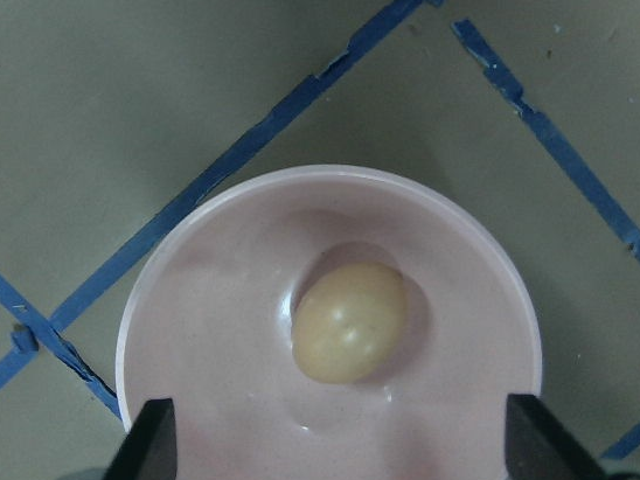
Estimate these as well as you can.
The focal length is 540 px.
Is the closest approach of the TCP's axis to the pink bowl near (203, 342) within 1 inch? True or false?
false
